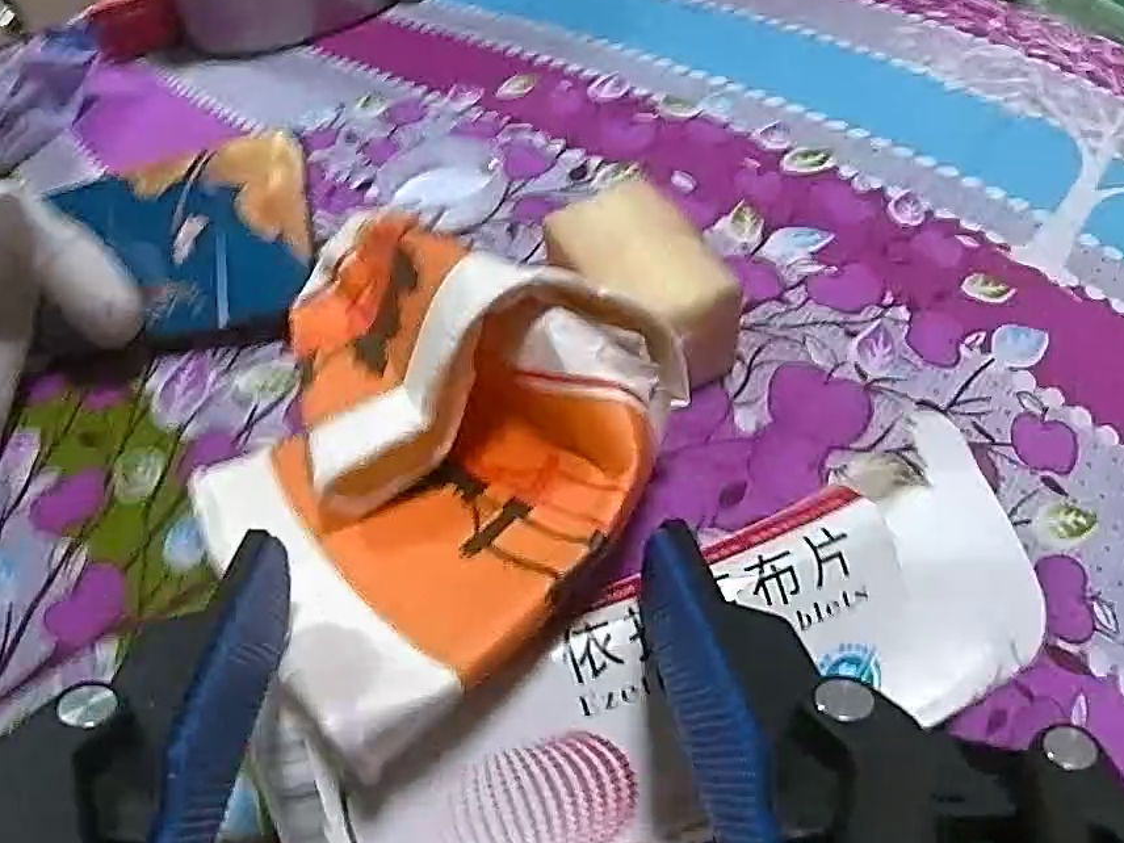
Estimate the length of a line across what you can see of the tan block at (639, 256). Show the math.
Actual size ~ 5.2 cm
Edges: (577, 200), (736, 343)
Size in pixels = sqrt((736 - 577)**2 + (343 - 200)**2) = 214 px
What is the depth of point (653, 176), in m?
0.247
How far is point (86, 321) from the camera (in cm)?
20.8
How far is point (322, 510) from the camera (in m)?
0.139
